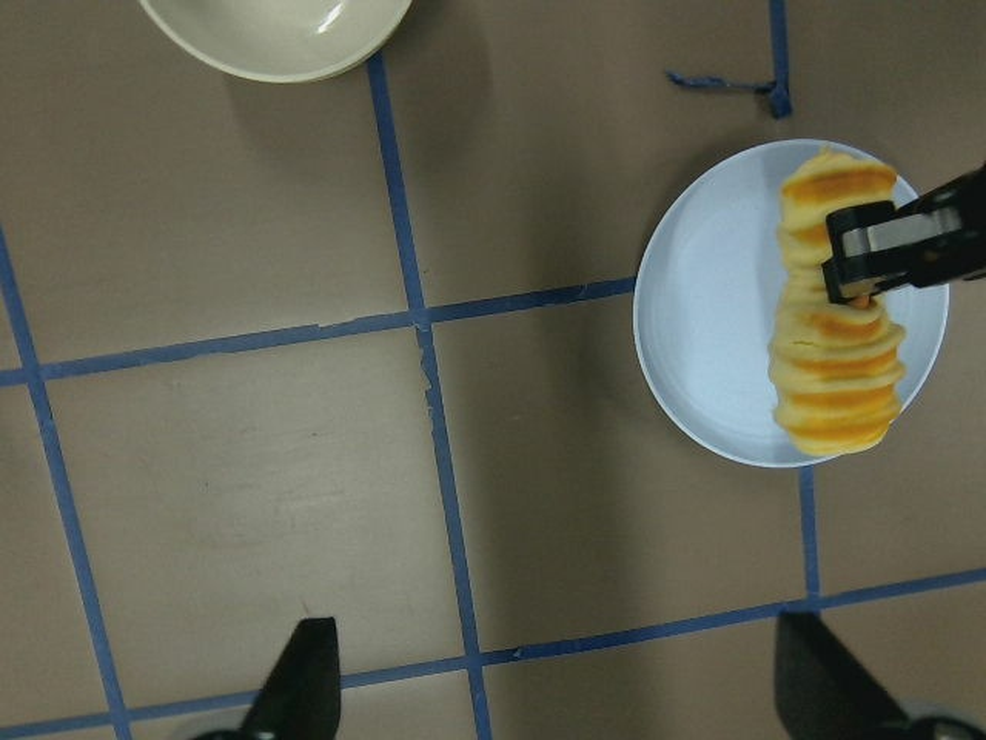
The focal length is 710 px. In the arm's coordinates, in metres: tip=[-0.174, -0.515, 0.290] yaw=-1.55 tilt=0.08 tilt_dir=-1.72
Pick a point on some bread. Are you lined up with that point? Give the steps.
Bread: pixel (831, 363)
Spot straight below the gripper: (484, 403)
Offset right in the image: about 0.168 m
Offset up in the image: about 0.034 m
Image right, in the arm's axes = (cos(yaw), sin(yaw)) = (cos(-1.55), sin(-1.55)) = (0.021, -1.000)
Image up, in the arm's axes = (-sin(yaw), cos(yaw)) = (1.000, 0.021)
Move = offset right * image right + offset up * image up = 0.168 * (0.021, -1.000) + 0.034 * (1.000, 0.021) = (0.038, -0.167) m
Target = tip + move = (-0.174, -0.515) + (0.038, -0.167) = (-0.136, -0.682) m
Distance to move = sqrt(0.038^2 + (-0.167)^2) = 0.171 m
Lined up (within 0.02 m)? 0.171 >= 0.02, so no
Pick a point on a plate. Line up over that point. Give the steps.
Plate: pixel (709, 324)
Spot straight below the gripper: (484, 403)
Offset right in the image: about 0.145 m
Offset up in the image: about 0.048 m
Image right, in the arm's axes = (cos(yaw), sin(yaw)) = (cos(-1.55), sin(-1.55)) = (0.021, -1.000)
Image up, in the arm's axes = (-sin(yaw), cos(yaw)) = (1.000, 0.021)
Move = offset right * image right + offset up * image up = 0.145 * (0.021, -1.000) + 0.048 * (1.000, 0.021) = (0.051, -0.144) m
Target = tip + move = (-0.174, -0.515) + (0.051, -0.144) = (-0.123, -0.659) m
Distance to move = sqrt(0.051^2 + (-0.144)^2) = 0.153 m
Already lined up (within 0.02 m)? 0.153 >= 0.02, so no
